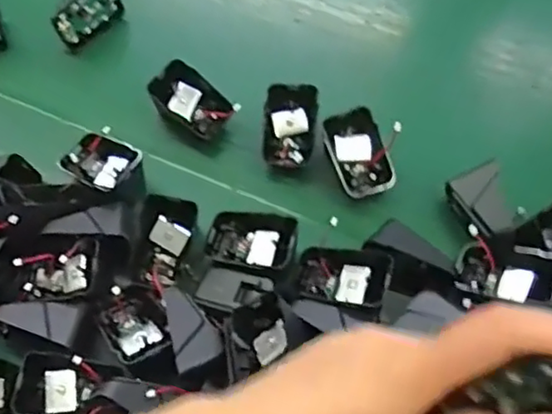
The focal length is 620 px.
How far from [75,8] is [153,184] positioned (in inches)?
7.62

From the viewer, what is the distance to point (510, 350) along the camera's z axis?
21.8 cm

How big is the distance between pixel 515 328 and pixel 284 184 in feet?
1.100

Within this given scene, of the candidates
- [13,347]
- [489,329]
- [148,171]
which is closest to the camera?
[489,329]

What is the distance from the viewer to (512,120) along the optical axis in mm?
1012

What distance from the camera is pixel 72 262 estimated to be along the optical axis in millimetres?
451

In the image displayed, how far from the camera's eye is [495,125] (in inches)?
40.03

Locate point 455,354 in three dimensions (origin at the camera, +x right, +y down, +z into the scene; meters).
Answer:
(0.065, 0.053, 0.221)

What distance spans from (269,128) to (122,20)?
7.99 inches

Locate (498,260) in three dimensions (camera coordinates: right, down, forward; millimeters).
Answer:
(164, 40, 459)

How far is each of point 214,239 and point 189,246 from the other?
0.020 meters

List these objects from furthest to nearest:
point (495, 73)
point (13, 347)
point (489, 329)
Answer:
1. point (495, 73)
2. point (13, 347)
3. point (489, 329)

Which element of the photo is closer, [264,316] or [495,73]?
[264,316]

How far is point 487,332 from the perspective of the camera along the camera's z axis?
21.8 centimetres

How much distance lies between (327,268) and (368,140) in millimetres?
117

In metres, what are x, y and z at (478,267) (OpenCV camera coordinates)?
(0.153, 0.046, 0.471)

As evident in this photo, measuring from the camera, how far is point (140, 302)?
0.456m

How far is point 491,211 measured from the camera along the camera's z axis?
1.535ft

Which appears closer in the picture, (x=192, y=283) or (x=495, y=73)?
(x=192, y=283)

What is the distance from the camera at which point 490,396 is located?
24.4 centimetres

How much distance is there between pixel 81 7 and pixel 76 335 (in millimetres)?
316

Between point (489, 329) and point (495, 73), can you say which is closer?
point (489, 329)

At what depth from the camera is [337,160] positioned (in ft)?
1.662
